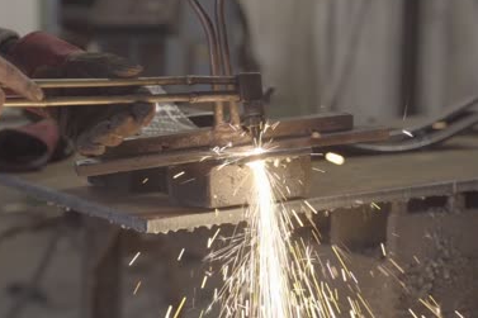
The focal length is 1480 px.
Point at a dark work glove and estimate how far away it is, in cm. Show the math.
Position in the image: (84, 66)
Opposite edges: (24, 37), (133, 134)
Apparent span = sqrt((133 - 24)^2 + (134 - 37)^2) = 146 px
Real span ≈ 16.0 cm
Distance from the camera = focal length * real span / apparent span = 1480 * 16.0 / 146 = 162.2 cm
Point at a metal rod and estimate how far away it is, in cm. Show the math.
Position in the image: (126, 99)
Opposite edges: (4, 104), (237, 96)
Apparent span = sqrt((237 - 4)^2 + (104 - 96)^2) = 233 px
Real span ≈ 23.9 cm
Distance from the camera = focal length * real span / apparent span = 1480 * 23.9 / 233 = 151.8 cm
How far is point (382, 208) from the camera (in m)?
1.617
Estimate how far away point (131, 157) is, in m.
1.558
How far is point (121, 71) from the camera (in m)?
1.551
